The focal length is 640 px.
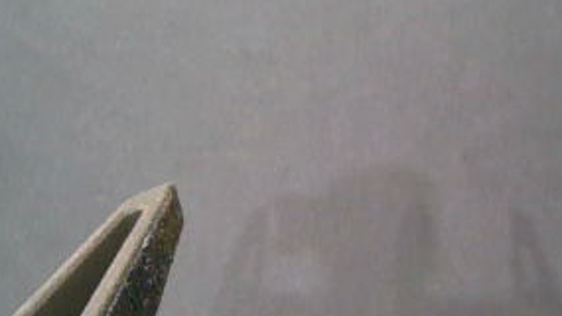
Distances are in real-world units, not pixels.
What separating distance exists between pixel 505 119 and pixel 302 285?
0.111 meters

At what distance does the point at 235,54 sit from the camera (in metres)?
0.299

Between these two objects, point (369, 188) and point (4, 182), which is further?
point (4, 182)

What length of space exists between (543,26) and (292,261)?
0.157 meters

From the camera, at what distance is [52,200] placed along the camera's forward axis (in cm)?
27.5

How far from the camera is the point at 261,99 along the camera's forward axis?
0.937 feet

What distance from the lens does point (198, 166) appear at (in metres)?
0.274

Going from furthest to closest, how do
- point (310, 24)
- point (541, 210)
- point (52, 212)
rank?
1. point (310, 24)
2. point (52, 212)
3. point (541, 210)

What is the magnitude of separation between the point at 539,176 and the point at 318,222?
9.2 cm

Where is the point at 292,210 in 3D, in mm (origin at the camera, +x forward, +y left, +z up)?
(259, -5, -21)

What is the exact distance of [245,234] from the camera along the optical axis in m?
0.257

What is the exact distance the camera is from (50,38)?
0.316 meters

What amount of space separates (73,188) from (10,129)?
0.142ft

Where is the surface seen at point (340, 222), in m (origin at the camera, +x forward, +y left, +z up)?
(0.253, -0.024, -0.026)

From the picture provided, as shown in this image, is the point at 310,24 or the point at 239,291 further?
the point at 310,24

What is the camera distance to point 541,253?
23.5 cm

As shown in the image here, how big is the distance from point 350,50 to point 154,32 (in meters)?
0.090

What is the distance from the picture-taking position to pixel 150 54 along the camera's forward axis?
0.305 m

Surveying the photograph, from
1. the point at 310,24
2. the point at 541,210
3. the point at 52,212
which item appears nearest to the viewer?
the point at 541,210

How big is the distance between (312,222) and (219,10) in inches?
4.58

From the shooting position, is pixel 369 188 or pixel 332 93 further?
pixel 332 93

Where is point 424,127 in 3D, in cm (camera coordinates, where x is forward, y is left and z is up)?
(26.9, -6.1, 1.3)

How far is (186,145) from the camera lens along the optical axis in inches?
11.00
